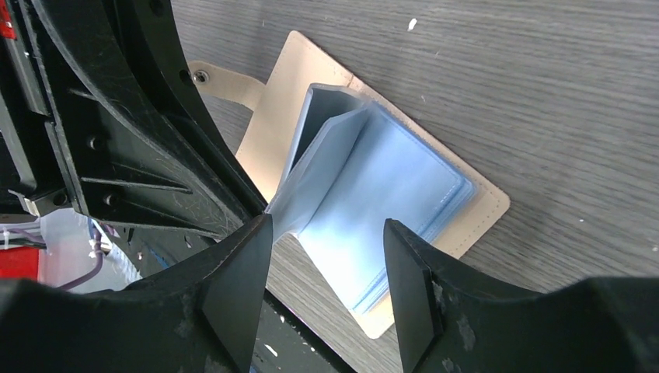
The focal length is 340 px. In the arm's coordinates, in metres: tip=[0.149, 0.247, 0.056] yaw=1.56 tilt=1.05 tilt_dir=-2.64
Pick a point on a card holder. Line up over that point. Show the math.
Card holder: at (367, 175)
Going straight down, the gripper lands at: (369, 218)
Offset right in the picture ≈ 0.000 m
Offset up in the picture ≈ 0.023 m
Picture right, in the arm's axes = (cos(yaw), sin(yaw)) = (cos(1.56), sin(1.56)) = (0.011, 1.000)
Picture up, in the arm's axes = (-sin(yaw), cos(yaw)) = (-1.000, 0.011)
Move = offset right * picture right + offset up * picture up = 0.000 * (0.011, 1.000) + 0.023 * (-1.000, 0.011) = (-0.023, 0.000) m
Goal = tip + move = (0.149, 0.247) + (-0.023, 0.000) = (0.126, 0.247) m
Length of the move = sqrt((-0.023)^2 + 0.000^2) = 0.023 m
Already lined up (within 0.02 m)? 0.023 >= 0.02, so no
